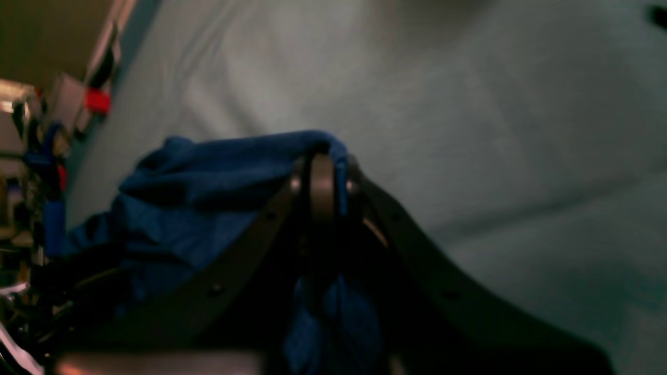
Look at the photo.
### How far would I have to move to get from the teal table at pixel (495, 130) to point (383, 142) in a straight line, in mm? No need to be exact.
About 52 millimeters.

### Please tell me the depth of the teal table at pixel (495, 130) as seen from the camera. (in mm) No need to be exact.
The teal table at pixel (495, 130) sits about 118 millimeters away.

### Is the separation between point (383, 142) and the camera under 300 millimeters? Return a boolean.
true

